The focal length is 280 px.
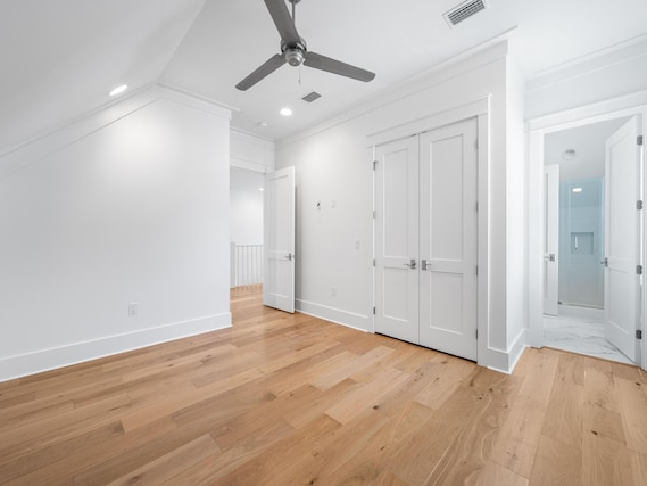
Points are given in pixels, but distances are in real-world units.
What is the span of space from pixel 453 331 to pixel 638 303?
1685 millimetres

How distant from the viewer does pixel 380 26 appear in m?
2.36

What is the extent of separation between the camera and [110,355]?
298 centimetres

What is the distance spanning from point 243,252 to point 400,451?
7.14 m

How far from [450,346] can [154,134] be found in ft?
13.2

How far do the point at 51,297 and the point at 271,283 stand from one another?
2.78m

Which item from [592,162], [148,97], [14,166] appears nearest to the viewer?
[14,166]

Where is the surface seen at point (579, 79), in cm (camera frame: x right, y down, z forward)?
(257, -164, 264)

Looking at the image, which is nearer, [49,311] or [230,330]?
[49,311]

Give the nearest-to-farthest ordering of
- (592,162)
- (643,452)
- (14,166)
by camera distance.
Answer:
(643,452) < (14,166) < (592,162)

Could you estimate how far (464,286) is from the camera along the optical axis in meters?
2.68

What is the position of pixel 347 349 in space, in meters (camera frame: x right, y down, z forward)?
(0.27, 1.16, 2.99)

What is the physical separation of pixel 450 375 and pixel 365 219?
1.99m

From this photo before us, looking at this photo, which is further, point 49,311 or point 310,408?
point 49,311

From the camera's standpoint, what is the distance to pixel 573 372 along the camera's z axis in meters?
2.36

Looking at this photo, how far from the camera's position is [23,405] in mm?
2144

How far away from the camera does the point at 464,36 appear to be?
241cm

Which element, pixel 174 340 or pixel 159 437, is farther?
pixel 174 340

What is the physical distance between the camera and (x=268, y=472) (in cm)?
143

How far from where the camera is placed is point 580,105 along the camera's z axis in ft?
8.62

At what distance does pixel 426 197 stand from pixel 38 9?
2928 mm

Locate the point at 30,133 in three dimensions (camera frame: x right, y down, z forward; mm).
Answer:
(-2513, -940, 2552)

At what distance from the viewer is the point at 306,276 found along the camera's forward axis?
4.55m
